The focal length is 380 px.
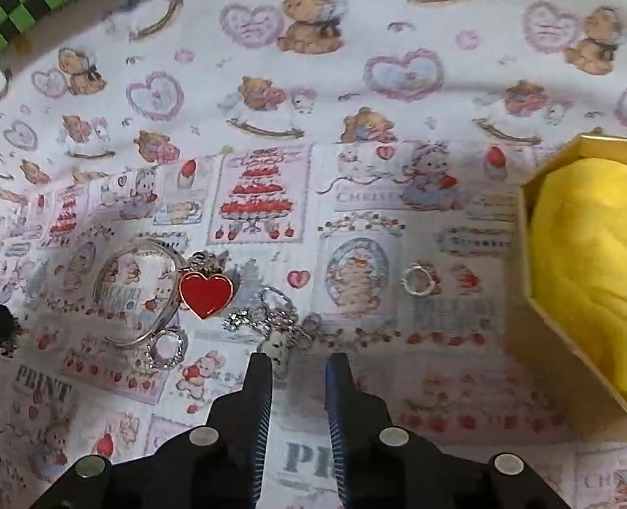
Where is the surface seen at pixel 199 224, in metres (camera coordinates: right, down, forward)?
(-0.063, -0.017, 0.203)

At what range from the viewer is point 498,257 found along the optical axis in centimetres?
15.5

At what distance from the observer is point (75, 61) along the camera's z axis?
6.26 inches

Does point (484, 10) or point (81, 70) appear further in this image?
point (81, 70)

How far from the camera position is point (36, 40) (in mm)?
142

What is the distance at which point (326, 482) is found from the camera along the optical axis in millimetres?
118

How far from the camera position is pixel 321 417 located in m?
0.134

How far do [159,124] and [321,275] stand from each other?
0.133 m

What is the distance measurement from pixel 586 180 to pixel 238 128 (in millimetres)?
180

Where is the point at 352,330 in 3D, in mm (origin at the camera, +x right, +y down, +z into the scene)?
(16, 31, 151)

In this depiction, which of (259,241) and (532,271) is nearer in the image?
(532,271)

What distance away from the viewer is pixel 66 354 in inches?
6.86

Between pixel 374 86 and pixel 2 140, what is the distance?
28.0 cm

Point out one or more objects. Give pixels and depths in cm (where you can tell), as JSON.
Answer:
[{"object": "red heart pendant", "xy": [205, 293], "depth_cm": 17.8}, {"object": "gold octagonal box", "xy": [545, 345], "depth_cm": 10.1}, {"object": "small silver ring", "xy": [419, 281]}, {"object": "clear bangle", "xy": [137, 293]}]

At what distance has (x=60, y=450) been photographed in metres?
0.143

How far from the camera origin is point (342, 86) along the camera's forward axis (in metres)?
0.169

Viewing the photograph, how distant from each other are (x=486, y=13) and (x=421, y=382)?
153 mm

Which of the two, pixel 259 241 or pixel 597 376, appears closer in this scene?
pixel 597 376
